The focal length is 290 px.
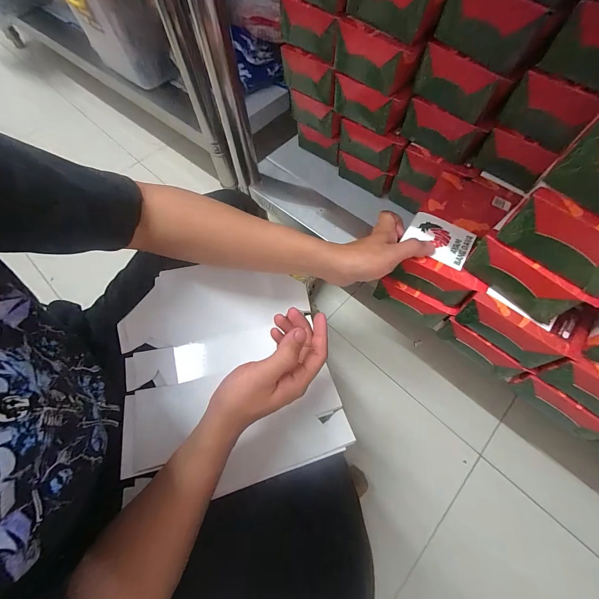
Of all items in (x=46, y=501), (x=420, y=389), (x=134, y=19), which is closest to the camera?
(x=46, y=501)

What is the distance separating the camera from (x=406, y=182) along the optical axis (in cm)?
52.3

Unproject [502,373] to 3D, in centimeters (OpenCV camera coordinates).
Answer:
(29.2, 10.5, 41.1)

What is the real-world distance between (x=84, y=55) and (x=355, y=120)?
0.922 meters

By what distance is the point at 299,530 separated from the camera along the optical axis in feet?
1.249

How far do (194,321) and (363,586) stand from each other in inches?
15.82

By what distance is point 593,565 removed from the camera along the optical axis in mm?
484

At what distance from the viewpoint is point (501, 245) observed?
1.017 feet

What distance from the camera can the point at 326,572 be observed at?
0.343m

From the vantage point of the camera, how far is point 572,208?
245mm

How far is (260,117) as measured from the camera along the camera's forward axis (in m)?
0.758

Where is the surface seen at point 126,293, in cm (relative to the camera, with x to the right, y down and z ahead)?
(-30.3, -1.2, 52.4)

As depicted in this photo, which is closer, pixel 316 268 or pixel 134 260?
pixel 316 268

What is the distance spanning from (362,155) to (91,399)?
0.581 metres

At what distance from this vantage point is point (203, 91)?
623 mm

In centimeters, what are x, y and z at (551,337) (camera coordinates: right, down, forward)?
(29.2, 4.3, 32.8)

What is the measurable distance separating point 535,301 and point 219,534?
48.3 centimetres

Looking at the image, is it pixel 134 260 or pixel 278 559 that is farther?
pixel 134 260

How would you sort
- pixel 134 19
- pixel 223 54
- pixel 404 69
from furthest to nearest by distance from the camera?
pixel 134 19, pixel 223 54, pixel 404 69

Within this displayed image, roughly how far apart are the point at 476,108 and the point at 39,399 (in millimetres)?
612

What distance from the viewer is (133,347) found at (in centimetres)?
46.0

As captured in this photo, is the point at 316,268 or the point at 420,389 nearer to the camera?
the point at 316,268

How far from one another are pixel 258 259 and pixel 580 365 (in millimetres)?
397
